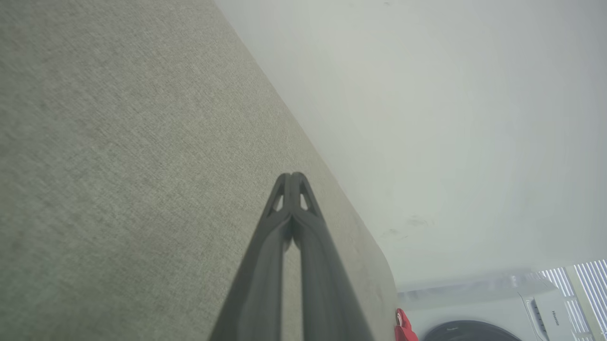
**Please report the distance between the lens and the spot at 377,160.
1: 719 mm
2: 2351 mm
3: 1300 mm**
1: 719 mm

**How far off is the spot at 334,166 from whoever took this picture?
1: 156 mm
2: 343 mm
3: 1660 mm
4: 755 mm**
4: 755 mm

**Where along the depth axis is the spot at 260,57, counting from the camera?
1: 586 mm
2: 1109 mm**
1: 586 mm

